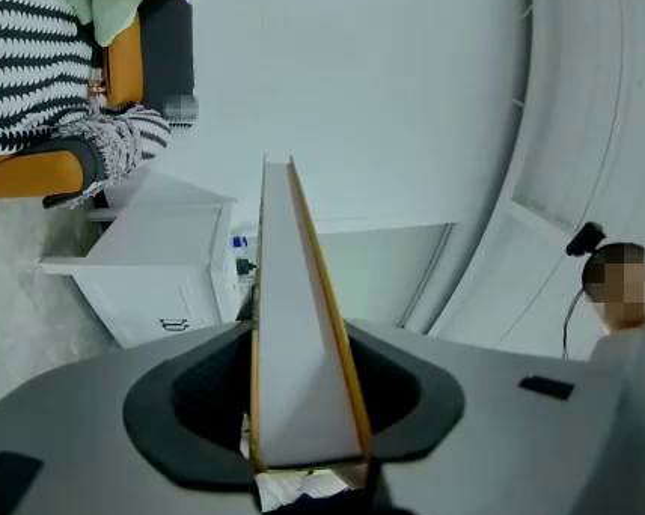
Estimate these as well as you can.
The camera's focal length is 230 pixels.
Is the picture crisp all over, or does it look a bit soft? It looks a bit soft, with fine details blurred.
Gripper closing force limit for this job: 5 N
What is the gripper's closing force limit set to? 5 N
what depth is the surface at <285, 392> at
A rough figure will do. 0.09 m.
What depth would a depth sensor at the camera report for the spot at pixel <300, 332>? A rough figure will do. 0.11 m.
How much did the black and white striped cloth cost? Can't tell from a photo.
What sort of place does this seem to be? An indoor room with pale walls.
